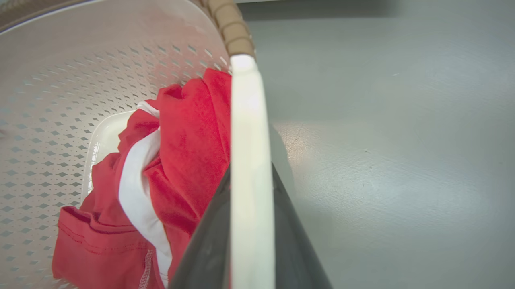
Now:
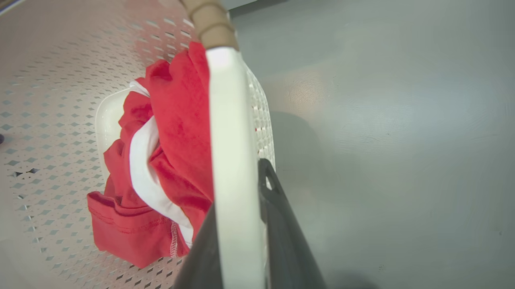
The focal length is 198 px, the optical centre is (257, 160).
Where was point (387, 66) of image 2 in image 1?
[370, 120]
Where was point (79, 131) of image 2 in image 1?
[72, 143]
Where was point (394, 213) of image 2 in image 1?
[381, 256]
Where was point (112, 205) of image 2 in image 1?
[88, 220]
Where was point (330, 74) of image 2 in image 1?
[322, 122]
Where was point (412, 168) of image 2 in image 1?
[396, 210]
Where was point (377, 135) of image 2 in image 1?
[363, 178]
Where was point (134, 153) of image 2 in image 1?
[129, 162]
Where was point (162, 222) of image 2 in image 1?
[138, 248]
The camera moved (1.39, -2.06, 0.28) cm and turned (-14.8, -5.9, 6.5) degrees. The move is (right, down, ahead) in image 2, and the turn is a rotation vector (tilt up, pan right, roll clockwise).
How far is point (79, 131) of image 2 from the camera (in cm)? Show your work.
In image 1: (72, 143)
Lens distortion: too large to triangulate
Estimated depth ≈ 22.8 cm
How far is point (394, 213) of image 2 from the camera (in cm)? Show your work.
In image 1: (381, 256)
Lens distortion: small
Corrected for the turn = (381, 256) rotated by (14.8, 5.9, -6.5) degrees = (407, 188)
Disparity in y = 188 − 213 = -25 px
Pixels from centre = 188 − 160 = 28 px
Depth = (focal length × move down − pixels from centre × move ahead) ÷ disparity = (198 × (-2.06) − 28 × 0.28) ÷ (-25) = (-407.88 − 7.84) ÷ (-25) = -415.72 ÷ (-25) = 16.6 cm
